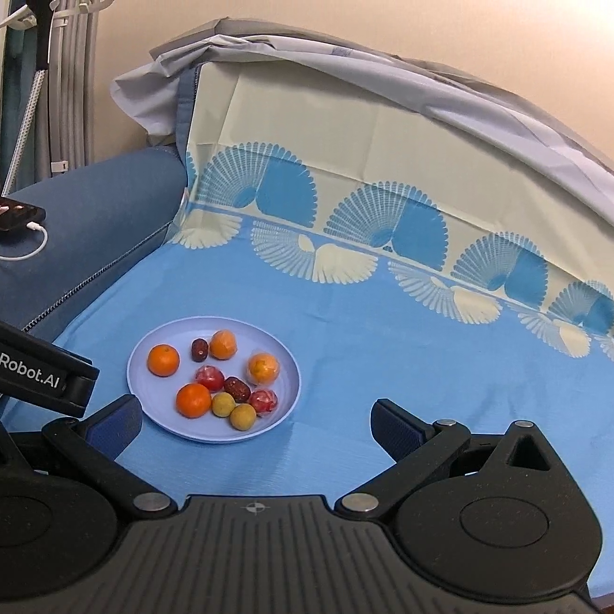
The distance separating the large orange at (192, 399) and the round orange fruit at (164, 359) is roughly 7 cm.
Edge to edge, the large orange at (192, 399) spans 4 cm.
Looking through the camera, the large orange at (192, 399) is about 36 cm away.
The depth of the round orange fruit at (164, 359) is 40 cm.
